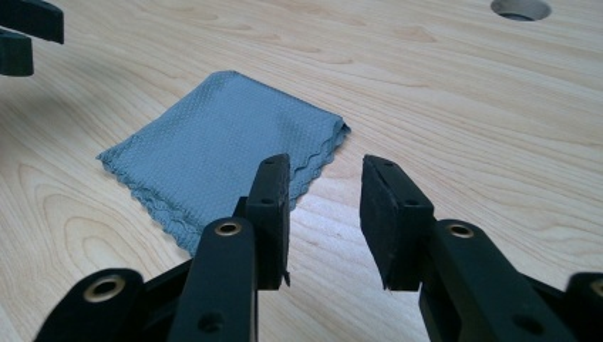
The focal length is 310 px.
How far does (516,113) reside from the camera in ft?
0.679

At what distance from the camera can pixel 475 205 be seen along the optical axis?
6.61 inches

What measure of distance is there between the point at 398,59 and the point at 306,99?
0.088 metres

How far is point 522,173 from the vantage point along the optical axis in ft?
0.583

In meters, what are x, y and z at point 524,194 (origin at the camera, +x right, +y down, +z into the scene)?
(0.123, 0.013, 0.169)

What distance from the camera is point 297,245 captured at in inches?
6.43

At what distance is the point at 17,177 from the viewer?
21.3 cm

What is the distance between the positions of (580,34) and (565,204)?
0.595ft

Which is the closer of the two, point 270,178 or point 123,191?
point 270,178

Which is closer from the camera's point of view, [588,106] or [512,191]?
[512,191]

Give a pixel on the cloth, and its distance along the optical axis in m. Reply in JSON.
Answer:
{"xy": [219, 146], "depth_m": 0.213}

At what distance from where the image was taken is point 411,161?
0.624 ft

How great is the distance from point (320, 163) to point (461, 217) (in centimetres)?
8.5

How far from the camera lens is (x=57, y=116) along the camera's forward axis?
0.252 metres

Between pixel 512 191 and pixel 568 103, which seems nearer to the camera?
pixel 512 191

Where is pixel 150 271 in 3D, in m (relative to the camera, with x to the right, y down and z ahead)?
(-0.080, 0.053, 0.163)

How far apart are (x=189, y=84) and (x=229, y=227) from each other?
0.724ft

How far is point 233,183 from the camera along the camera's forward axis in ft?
0.631
